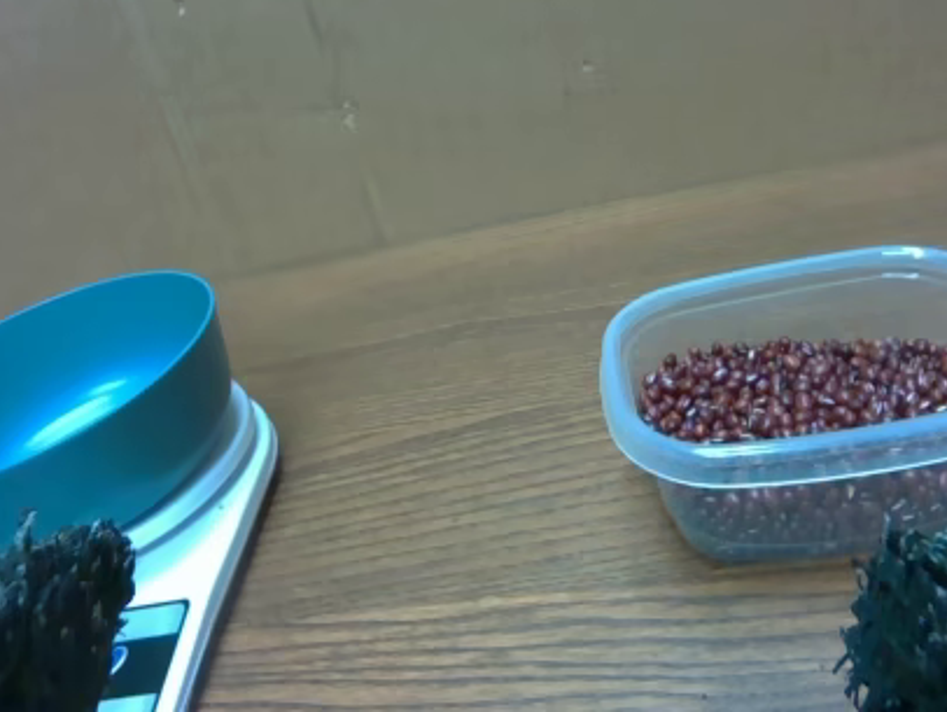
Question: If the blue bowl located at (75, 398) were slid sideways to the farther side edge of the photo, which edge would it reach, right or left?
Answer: right

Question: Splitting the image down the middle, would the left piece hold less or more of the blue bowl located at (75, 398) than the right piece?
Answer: more

